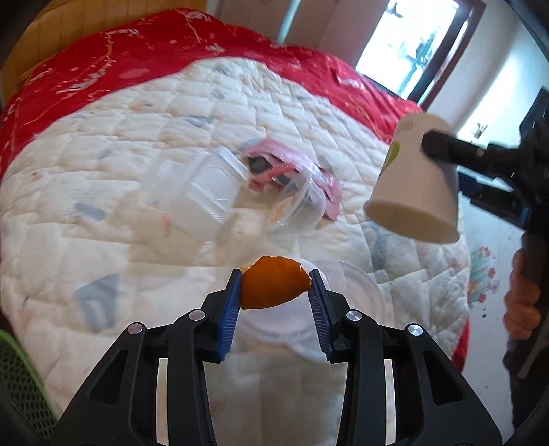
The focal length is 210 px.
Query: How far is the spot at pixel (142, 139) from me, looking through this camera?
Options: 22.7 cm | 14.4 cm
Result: 22.7 cm
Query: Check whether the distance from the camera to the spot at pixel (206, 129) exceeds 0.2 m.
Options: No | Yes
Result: Yes
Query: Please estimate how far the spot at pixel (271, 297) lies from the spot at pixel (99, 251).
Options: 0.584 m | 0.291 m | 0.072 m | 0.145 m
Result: 0.145 m
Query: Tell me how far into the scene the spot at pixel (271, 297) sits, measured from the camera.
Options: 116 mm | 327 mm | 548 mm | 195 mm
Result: 116 mm
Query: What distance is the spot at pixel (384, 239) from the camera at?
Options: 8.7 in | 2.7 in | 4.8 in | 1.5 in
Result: 8.7 in
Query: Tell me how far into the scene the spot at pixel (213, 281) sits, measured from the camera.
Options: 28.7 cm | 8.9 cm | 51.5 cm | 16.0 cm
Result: 16.0 cm
